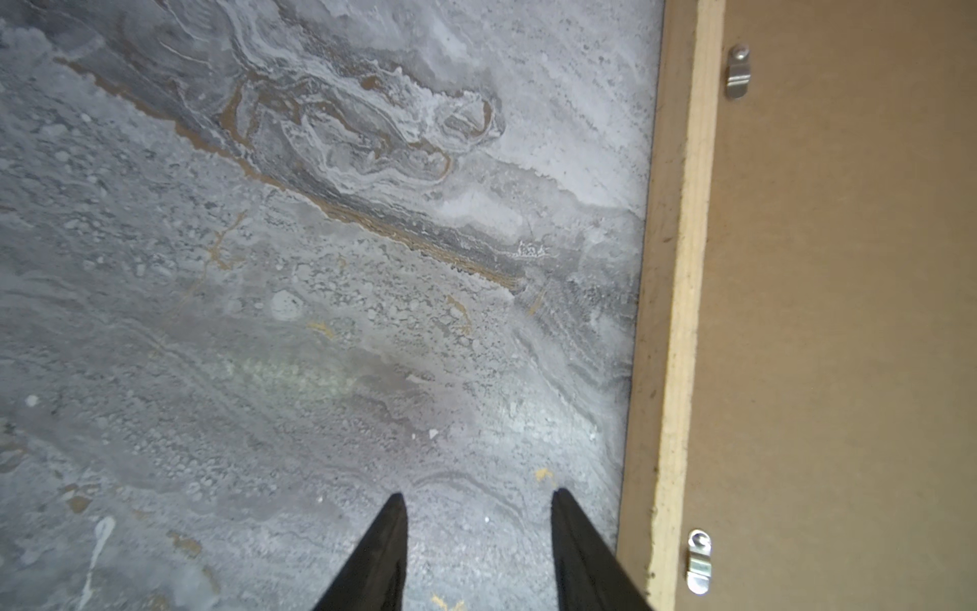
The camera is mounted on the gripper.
What's the z-distance of the small metal clip @ column 738, row 64 from the camera in centimetres?
The z-distance from the camera to the small metal clip @ column 738, row 64 is 16.2 centimeters.
Give the lateral move that would center the gripper on the small metal clip @ column 738, row 64. I need it in centimetres.
Seen from the wrist camera, the small metal clip @ column 738, row 64 is offset from the fingertips by 12.5 centimeters right.
In the hand cam, gripper up or down to aim squarely at the small metal clip @ column 738, row 64?
In the camera picture, the jaws need to travel toward the small metal clip @ column 738, row 64 by going up.
